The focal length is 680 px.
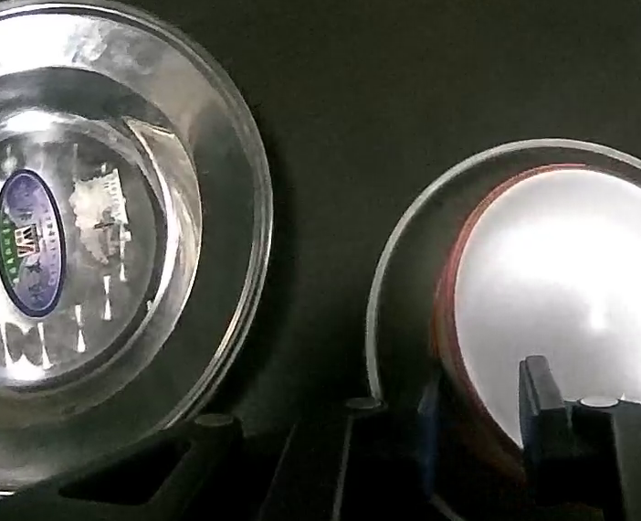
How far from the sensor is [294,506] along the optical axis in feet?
0.244

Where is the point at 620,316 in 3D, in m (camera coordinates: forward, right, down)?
(0.177, 0.082, 0.017)

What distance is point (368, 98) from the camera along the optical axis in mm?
258

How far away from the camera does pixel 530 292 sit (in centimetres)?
17.0

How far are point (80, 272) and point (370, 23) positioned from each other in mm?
152

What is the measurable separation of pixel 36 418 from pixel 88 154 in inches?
3.50

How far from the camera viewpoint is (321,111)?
0.254 m

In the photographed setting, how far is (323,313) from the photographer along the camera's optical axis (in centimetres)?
22.8

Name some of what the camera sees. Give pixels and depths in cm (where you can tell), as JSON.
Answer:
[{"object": "shallow steel plate", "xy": [402, 240]}, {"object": "blue sticker", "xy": [27, 259], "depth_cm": 21.4}]

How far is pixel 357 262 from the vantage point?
9.25 inches

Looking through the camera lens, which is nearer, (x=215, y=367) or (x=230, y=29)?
(x=215, y=367)

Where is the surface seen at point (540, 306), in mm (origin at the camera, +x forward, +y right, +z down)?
(171, 56, 12)

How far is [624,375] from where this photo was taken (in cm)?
17.4

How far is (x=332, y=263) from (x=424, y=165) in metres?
0.052

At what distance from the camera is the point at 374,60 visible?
26.5cm

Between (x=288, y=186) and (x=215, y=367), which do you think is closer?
(x=215, y=367)

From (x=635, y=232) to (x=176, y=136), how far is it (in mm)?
146
